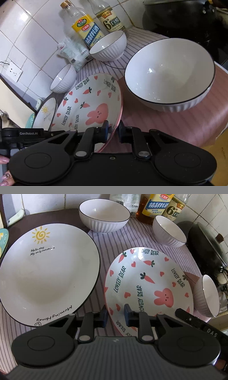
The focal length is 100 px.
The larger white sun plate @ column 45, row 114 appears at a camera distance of 353 millimetres.
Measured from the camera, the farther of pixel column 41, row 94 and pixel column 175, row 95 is pixel column 41, row 94.
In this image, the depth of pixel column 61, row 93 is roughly 384 millimetres.
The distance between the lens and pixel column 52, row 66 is 410 millimetres.
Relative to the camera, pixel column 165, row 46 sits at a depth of 137 millimetres.
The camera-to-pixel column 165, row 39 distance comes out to 130 millimetres.
